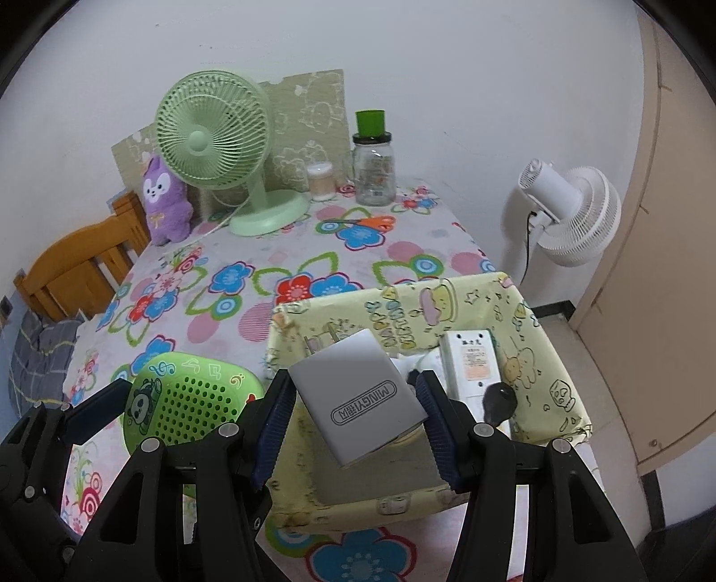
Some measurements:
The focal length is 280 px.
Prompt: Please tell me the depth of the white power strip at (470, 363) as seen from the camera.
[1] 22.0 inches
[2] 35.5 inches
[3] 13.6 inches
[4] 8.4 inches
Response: [4] 8.4 inches

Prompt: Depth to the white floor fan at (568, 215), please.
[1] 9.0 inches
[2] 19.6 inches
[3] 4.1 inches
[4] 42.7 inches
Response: [2] 19.6 inches

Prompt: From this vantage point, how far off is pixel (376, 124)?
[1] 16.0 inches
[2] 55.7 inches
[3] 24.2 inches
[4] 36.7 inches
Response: [1] 16.0 inches

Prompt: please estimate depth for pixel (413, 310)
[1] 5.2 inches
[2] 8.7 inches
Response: [2] 8.7 inches

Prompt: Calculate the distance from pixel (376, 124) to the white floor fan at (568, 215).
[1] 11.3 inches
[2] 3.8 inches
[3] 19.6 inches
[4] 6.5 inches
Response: [3] 19.6 inches

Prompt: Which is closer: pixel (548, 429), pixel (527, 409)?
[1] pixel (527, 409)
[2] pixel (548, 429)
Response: [2] pixel (548, 429)

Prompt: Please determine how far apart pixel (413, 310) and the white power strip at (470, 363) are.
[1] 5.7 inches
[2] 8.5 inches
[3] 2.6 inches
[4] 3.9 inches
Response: [3] 2.6 inches

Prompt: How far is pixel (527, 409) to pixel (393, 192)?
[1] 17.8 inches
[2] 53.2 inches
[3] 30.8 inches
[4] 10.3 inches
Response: [1] 17.8 inches

